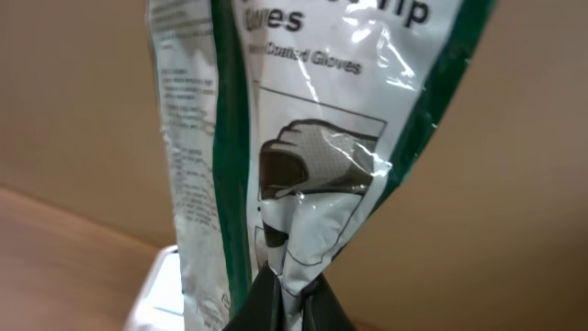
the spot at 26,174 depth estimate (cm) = 47.0
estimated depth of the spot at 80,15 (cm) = 32.6
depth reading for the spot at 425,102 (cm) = 6.7
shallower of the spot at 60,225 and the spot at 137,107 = spot at 137,107
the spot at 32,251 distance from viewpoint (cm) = 43.4
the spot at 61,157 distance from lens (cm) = 44.4
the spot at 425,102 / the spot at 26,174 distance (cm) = 60.7
